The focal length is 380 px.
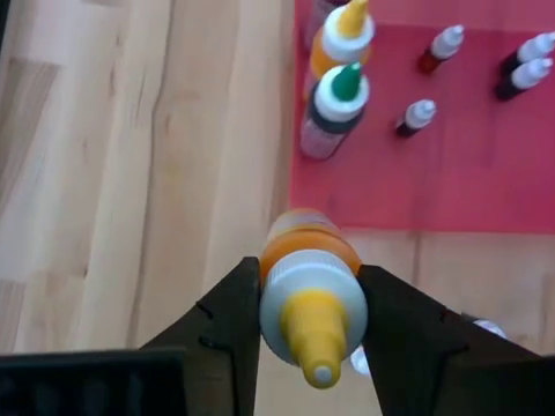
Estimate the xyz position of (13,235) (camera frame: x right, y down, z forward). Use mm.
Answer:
(-201, 21, 283)

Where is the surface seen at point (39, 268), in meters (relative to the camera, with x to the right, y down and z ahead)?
(-0.180, 0.046, 0.281)

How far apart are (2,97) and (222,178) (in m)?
0.184

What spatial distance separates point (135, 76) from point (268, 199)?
144 millimetres

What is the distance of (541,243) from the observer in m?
0.294

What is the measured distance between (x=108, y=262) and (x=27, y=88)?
153mm

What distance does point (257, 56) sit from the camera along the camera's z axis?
0.992ft

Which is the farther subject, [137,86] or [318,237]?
[137,86]

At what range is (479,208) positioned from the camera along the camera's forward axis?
0.296m

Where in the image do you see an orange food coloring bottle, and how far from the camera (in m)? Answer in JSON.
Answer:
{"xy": [304, 245], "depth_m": 0.107}

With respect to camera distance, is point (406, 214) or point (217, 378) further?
point (406, 214)

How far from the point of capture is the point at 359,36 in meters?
0.202

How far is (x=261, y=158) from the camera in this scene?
0.964ft

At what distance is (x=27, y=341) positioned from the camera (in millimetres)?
276

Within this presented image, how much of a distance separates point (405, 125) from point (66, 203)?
0.264 m

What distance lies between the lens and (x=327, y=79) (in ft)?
0.656

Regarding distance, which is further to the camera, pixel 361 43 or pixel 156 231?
pixel 156 231

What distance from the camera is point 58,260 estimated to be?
0.282 meters
